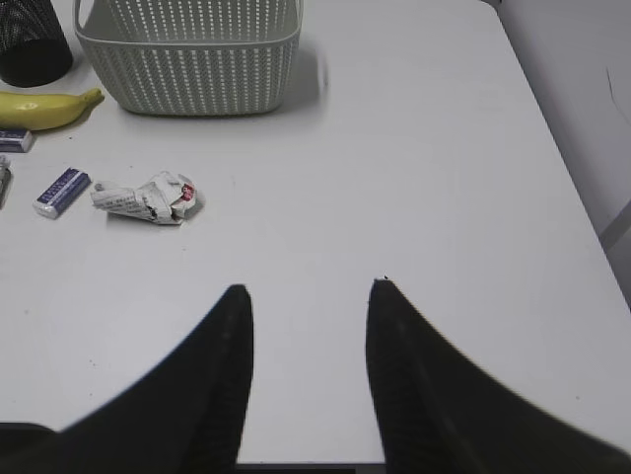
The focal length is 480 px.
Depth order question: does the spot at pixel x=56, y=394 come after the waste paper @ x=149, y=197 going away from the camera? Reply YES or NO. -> NO
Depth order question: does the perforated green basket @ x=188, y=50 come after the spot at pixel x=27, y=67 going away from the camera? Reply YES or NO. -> NO
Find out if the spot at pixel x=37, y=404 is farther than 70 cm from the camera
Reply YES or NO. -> NO
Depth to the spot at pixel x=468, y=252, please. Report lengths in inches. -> About 16.3 in
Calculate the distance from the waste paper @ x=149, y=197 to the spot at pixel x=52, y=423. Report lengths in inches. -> About 6.9 in
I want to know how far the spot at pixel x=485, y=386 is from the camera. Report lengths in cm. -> About 7.6 cm
